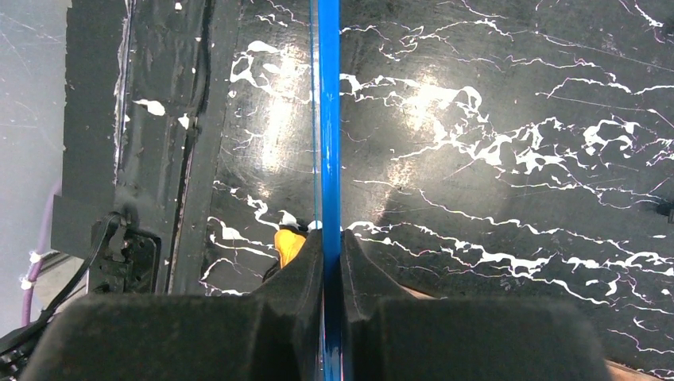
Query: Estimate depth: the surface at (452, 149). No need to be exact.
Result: 12 inches
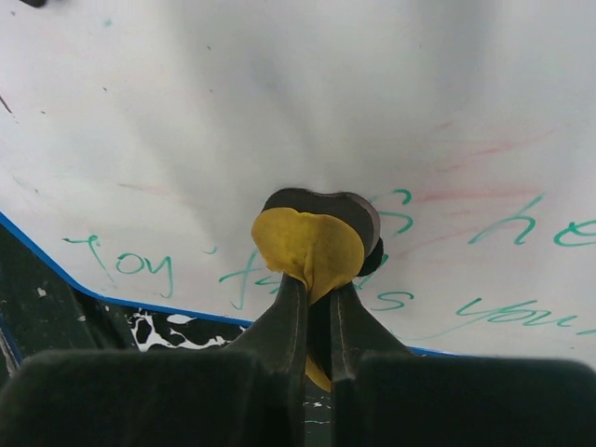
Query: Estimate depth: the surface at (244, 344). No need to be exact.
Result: 3 inches
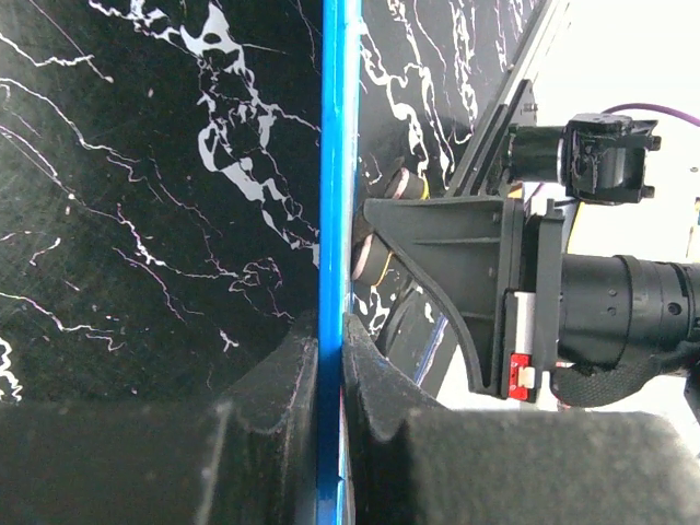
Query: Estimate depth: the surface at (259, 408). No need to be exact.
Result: 3 inches
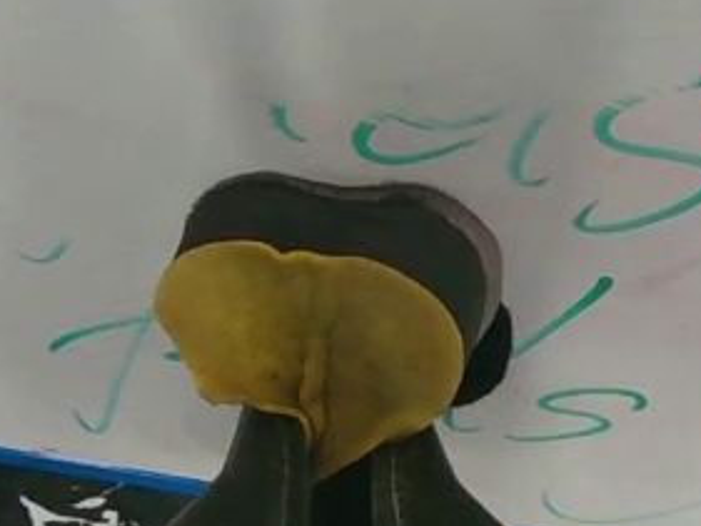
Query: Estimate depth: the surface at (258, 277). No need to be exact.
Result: 4 inches
